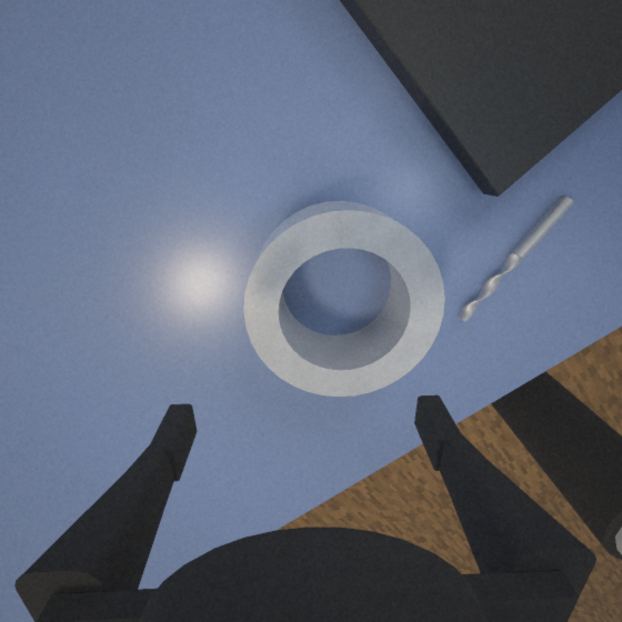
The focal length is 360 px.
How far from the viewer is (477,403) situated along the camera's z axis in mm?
292

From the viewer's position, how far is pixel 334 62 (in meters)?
0.200

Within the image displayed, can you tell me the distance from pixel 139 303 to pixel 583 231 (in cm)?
30.7

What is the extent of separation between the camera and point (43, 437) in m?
0.294

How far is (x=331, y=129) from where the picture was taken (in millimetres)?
212

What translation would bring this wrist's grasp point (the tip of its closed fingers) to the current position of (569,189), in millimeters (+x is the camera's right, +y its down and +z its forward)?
(167, -117, 92)

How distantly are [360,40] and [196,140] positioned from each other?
0.352 feet

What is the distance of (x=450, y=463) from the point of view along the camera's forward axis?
0.360 ft

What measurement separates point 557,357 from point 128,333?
32.4 centimetres

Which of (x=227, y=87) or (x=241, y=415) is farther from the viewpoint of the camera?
(x=241, y=415)

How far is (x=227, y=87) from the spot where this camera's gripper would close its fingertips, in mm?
184

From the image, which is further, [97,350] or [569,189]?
[97,350]

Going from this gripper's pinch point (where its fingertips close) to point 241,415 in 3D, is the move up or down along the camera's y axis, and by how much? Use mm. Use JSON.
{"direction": "down", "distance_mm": 46}

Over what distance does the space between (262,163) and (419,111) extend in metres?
0.097

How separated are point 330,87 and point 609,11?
0.141 meters

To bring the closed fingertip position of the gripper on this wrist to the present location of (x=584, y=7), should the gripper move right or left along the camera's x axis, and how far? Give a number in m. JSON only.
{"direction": "right", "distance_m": 0.137}

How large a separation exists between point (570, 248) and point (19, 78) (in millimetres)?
352

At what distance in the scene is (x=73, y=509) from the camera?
0.326m

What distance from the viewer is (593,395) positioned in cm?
130.2

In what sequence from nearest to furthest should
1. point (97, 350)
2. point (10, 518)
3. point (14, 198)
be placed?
point (14, 198)
point (97, 350)
point (10, 518)

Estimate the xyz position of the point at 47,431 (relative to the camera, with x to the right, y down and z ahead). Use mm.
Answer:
(-215, 98, 292)

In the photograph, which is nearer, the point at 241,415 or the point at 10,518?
the point at 241,415

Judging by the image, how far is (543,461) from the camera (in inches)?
16.34

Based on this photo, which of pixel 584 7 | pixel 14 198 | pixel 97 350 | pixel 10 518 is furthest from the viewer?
pixel 10 518

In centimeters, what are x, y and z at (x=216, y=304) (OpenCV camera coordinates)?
(-6.7, -0.4, 25.3)

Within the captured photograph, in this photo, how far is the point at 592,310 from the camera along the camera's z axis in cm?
26.2

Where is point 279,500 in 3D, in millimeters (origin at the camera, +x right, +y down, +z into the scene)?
(-29, 173, 328)
